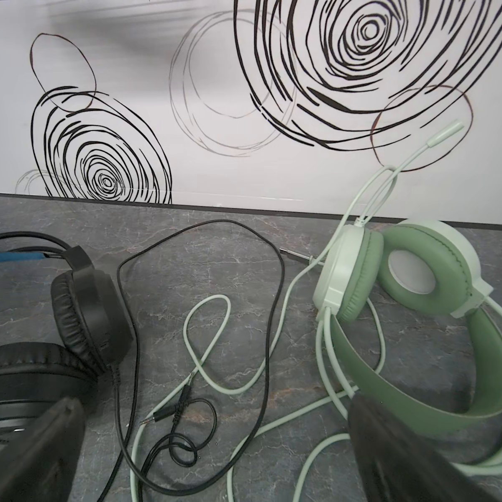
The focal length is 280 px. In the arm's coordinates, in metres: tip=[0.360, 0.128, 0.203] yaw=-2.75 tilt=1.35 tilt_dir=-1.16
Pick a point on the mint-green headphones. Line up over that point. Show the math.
Mint-green headphones: pixel (421, 278)
Spot straight below the gripper: below the image
Gap right in the image ≈ 0.216 m
Gap up in the image ≈ 0.173 m
Image right, in the arm's axes = (cos(yaw), sin(yaw)) = (cos(-2.75), sin(-2.75)) = (-0.924, -0.382)
Image up, in the arm's axes = (-sin(yaw), cos(yaw)) = (0.382, -0.924)
Move = gap right * image right + gap up * image up = 0.216 * (-0.924, -0.382) + 0.173 * (0.382, -0.924) = (-0.133, -0.242) m
New position = tip + move = (0.360, 0.128) + (-0.133, -0.242) = (0.227, -0.114) m
Length of the move = sqrt((-0.133)^2 + (-0.242)^2) = 0.276 m
Lined up before moving (within 0.02 m)? 0.276 >= 0.02, so no
